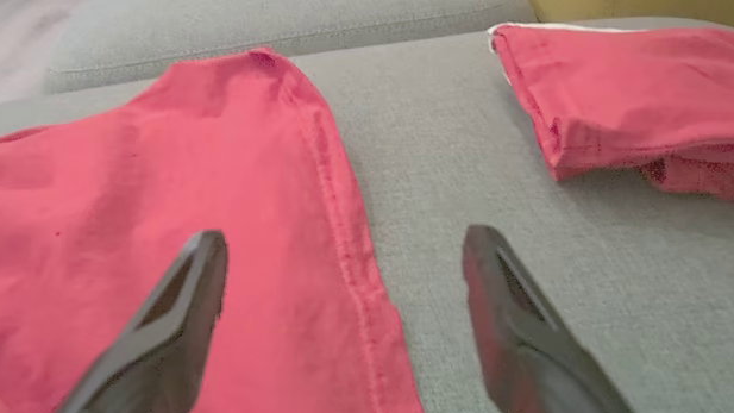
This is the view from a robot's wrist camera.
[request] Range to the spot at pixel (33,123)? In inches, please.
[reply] It's about 15 in away.
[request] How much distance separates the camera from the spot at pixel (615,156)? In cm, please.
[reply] I'd estimate 24 cm.
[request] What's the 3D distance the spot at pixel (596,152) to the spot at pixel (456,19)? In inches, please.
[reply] About 16 in apart.
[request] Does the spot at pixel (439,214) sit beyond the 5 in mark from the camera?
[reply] Yes
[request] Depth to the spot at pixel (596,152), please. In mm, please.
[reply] 244 mm, roughly.
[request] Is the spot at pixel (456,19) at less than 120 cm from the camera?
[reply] Yes
